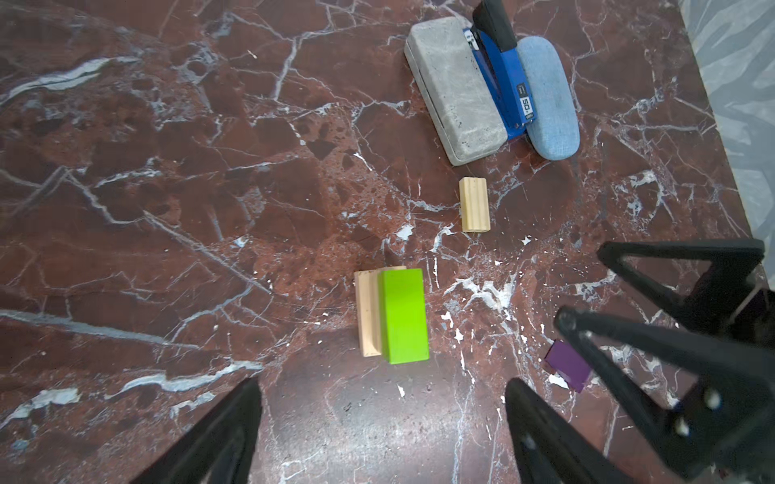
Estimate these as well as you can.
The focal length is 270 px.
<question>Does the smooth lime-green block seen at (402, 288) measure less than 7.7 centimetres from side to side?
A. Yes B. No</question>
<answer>A</answer>
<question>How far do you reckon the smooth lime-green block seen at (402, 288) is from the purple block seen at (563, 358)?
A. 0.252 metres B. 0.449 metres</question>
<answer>A</answer>
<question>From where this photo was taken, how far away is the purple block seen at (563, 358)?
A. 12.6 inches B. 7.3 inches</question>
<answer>A</answer>
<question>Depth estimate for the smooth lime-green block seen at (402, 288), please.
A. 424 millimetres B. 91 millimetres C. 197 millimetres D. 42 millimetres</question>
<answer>C</answer>
